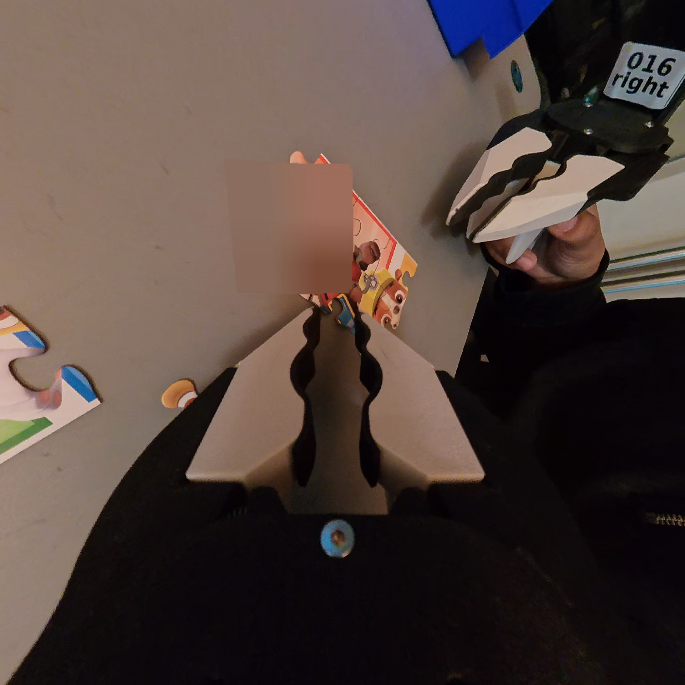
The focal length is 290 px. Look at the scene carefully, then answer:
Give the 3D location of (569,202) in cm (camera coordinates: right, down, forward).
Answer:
(12.3, -7.6, 15.6)

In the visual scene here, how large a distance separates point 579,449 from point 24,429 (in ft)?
1.155

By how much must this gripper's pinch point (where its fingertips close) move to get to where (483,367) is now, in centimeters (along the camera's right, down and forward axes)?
(18.8, 4.7, 23.0)

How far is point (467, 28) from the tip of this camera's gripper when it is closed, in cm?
27.3

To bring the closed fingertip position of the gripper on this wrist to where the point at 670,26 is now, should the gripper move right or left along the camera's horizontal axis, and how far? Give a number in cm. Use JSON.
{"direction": "right", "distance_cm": 18.0}

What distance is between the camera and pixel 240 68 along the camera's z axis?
0.134 meters

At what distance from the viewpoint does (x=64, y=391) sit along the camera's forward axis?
9.3 cm

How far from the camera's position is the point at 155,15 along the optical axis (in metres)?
0.113

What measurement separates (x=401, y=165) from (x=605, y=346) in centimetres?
30.0

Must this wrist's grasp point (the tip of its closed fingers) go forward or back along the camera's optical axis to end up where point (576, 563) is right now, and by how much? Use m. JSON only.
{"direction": "back", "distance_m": 0.102}

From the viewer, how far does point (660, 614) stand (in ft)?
0.573

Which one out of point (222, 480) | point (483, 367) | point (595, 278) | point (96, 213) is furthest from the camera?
point (483, 367)

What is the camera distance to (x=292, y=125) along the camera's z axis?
15.1 centimetres

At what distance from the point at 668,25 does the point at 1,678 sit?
0.396 meters

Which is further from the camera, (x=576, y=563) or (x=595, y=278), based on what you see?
(x=595, y=278)

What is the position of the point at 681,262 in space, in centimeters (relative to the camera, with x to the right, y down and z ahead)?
(250.2, -59.3, 211.8)

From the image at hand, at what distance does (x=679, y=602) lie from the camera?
17.3 centimetres

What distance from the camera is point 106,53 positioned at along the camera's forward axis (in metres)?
0.103

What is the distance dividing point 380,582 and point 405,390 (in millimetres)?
50

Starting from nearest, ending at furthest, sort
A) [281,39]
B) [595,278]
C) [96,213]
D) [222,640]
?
[222,640] < [96,213] < [281,39] < [595,278]

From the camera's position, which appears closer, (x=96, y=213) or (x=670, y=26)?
(x=96, y=213)

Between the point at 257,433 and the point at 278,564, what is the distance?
0.032m

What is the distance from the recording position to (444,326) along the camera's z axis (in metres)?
0.234

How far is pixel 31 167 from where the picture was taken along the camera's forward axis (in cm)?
9.0

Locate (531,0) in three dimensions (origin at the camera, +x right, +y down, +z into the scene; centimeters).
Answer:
(13.5, -24.3, 20.4)

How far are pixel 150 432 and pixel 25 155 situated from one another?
0.098 meters

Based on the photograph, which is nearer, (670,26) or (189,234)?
(189,234)
